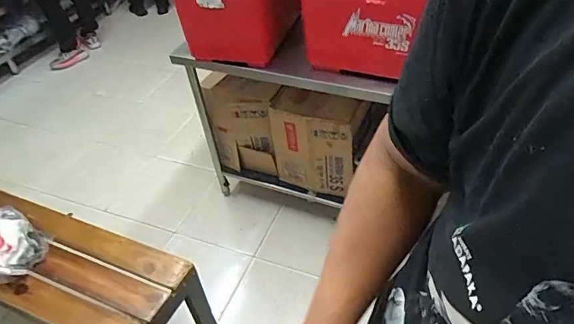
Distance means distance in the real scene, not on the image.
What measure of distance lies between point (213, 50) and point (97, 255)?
30.71 inches

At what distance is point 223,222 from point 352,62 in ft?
3.223

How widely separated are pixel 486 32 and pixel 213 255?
1.790 meters

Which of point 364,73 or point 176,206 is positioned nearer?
point 364,73

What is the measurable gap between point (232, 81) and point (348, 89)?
63.3cm

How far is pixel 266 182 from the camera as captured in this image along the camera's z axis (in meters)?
1.848

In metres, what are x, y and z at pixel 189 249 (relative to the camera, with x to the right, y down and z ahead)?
(-0.408, 0.370, 1.882)

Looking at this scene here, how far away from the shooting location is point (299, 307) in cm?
165.9

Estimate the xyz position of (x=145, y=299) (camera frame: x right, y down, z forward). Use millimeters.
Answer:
(-388, 378, 1243)

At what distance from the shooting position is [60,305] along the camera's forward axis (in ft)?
4.130

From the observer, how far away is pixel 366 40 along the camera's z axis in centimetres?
124.6

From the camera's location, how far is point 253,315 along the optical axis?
1.660m

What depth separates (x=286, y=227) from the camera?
180.3 centimetres

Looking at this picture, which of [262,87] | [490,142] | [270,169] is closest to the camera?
[490,142]

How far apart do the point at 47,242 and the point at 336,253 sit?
1.183 meters

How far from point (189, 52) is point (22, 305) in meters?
0.926

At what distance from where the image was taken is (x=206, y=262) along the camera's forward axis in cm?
192.6

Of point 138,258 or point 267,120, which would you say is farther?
point 267,120

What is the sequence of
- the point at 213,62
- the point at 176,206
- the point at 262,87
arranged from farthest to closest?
the point at 176,206
the point at 262,87
the point at 213,62

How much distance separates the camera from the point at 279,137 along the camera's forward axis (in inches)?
65.31

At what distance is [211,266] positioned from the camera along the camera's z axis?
6.368 ft

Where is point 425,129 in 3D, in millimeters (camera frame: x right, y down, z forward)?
(115, -27, 347)

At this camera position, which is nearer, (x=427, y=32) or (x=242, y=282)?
(x=427, y=32)
